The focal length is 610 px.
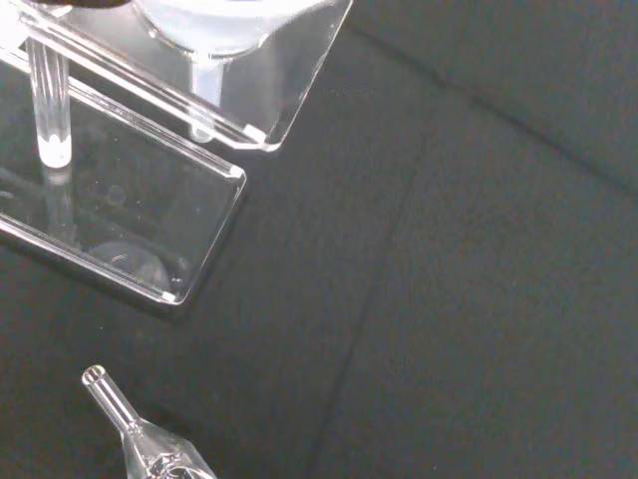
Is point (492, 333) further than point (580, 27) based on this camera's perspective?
No

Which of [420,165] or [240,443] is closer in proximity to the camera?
[240,443]

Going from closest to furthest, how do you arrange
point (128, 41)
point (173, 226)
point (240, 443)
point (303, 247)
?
point (128, 41), point (240, 443), point (173, 226), point (303, 247)

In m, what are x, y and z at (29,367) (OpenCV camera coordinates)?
(-0.150, 0.065, 0.315)

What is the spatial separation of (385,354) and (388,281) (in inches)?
1.92

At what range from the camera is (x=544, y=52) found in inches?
20.98

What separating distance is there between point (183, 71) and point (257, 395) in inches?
8.49

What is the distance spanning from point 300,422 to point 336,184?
0.158 m

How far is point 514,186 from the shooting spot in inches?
18.60

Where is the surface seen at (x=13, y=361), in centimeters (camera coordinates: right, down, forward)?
(-15.7, 6.2, 31.3)

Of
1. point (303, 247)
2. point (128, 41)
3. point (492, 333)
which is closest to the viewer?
point (128, 41)

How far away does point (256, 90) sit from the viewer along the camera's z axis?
197mm

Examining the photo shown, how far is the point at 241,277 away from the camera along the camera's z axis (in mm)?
370

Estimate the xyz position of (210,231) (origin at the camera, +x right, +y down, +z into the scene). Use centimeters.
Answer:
(-6.8, -0.6, 37.2)

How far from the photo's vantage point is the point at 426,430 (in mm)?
383

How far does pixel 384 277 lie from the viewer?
1.332 feet

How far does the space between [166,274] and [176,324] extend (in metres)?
0.030

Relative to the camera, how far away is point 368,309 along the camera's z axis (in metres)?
0.394

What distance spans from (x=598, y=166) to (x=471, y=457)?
0.891 ft

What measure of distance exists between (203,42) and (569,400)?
0.364 metres

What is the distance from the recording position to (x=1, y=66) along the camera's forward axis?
357mm

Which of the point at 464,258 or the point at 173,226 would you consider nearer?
the point at 173,226

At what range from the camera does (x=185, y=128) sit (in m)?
0.387
